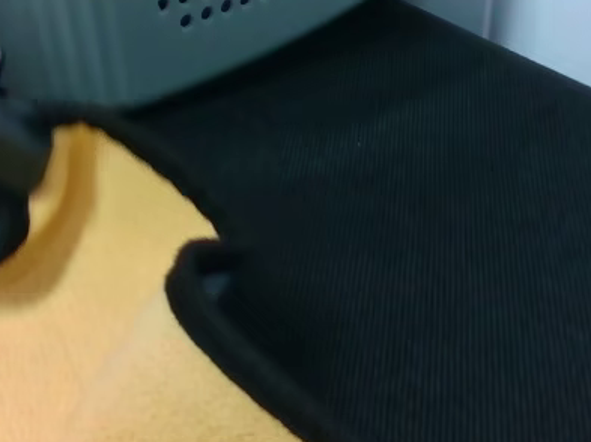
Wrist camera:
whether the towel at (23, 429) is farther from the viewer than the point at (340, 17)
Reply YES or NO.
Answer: NO.
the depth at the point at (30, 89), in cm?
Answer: Roughly 36.1 cm.
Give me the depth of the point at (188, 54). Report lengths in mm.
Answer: Approximately 377 mm.
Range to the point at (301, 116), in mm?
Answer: Estimated at 379 mm.
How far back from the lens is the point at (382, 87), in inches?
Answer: Around 15.6 in.
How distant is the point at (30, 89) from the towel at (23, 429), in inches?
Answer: ~6.6 in
